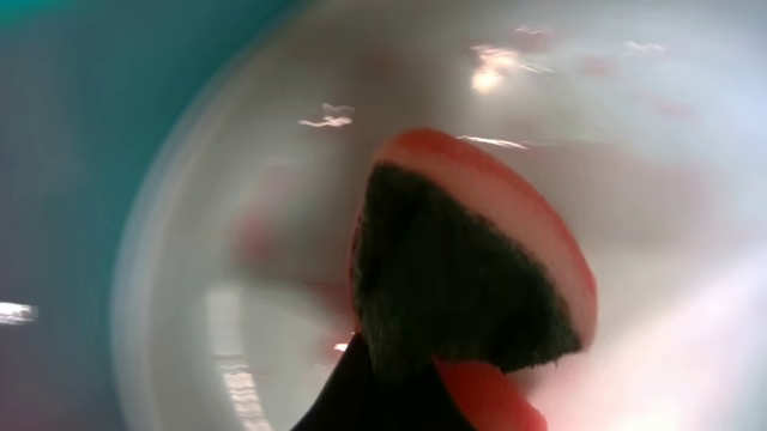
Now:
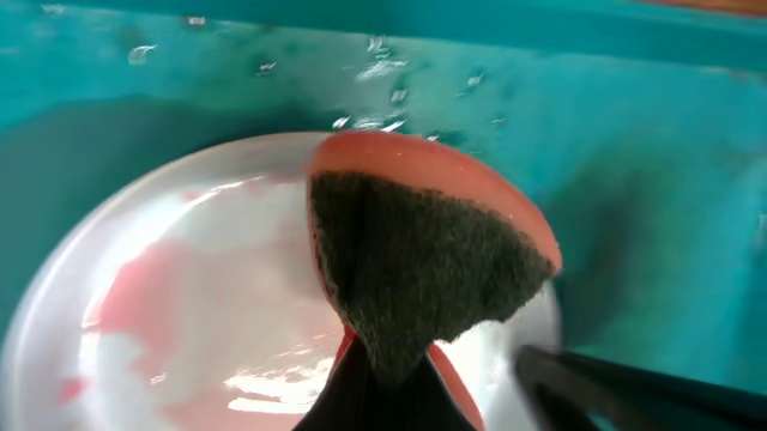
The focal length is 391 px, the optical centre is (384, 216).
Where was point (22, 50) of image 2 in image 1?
out of view
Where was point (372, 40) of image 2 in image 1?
out of view
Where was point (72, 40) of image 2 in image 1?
out of view
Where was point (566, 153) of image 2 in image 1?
out of view
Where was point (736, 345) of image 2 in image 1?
out of view
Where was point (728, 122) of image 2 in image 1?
out of view
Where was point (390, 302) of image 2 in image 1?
moved
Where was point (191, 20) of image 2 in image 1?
out of view
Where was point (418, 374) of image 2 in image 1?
on the gripper
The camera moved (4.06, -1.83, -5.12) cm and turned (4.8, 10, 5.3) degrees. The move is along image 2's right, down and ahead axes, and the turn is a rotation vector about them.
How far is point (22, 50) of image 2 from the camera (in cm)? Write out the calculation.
Same point in image 1: out of view, so can't triangulate
Depth ≈ 11.6 cm
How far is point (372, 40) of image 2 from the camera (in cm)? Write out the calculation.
Same point in image 1: out of view, so can't triangulate
Depth ≈ 13.3 cm
